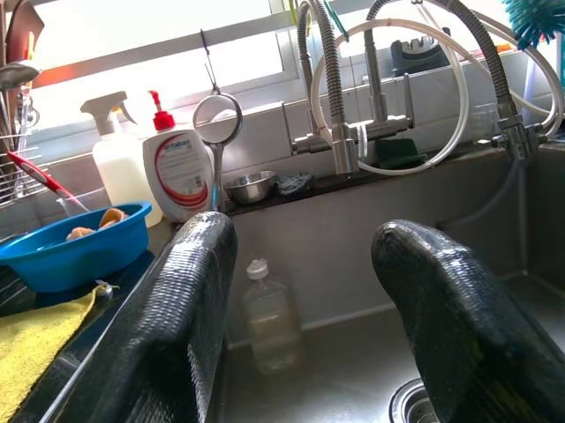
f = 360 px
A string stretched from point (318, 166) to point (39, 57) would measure 19.1 inches.
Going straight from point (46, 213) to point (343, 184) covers 18.4 inches.
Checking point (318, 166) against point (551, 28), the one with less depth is point (551, 28).
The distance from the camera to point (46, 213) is 21.7 inches.
